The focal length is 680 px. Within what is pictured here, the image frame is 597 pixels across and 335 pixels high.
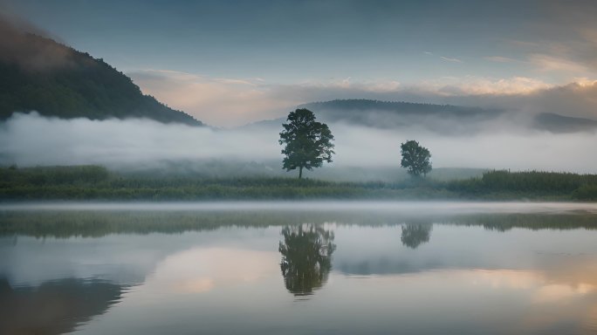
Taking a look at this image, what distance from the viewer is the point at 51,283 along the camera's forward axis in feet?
56.7

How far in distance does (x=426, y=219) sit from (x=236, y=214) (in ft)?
43.6

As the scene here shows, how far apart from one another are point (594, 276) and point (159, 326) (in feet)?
38.3

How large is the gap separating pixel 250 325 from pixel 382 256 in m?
10.3

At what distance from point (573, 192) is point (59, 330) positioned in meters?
71.8

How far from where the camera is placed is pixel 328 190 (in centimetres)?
7144

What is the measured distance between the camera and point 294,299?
14727mm

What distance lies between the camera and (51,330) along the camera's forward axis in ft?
39.4

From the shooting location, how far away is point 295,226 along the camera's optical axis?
3534cm

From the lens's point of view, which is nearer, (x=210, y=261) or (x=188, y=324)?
(x=188, y=324)

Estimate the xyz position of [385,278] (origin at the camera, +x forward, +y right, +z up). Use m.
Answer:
(17.44, 2.23, -2.85)

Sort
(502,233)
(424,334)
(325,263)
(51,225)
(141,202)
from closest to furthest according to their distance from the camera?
(424,334)
(325,263)
(502,233)
(51,225)
(141,202)

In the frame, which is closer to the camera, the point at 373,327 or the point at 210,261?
the point at 373,327

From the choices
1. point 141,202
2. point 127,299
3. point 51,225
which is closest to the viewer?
point 127,299

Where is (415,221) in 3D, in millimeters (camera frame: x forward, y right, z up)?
(39094, 6744, -3084)

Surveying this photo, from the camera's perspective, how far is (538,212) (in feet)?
159

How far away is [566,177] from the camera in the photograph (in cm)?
7869

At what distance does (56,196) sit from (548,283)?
6294 cm

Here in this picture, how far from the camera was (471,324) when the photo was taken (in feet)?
40.4

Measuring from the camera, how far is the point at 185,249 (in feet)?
81.0

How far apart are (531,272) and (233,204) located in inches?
1872

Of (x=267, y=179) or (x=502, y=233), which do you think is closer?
(x=502, y=233)

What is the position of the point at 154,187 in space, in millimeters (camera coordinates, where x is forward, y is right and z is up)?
(74312, -15774, -2144)
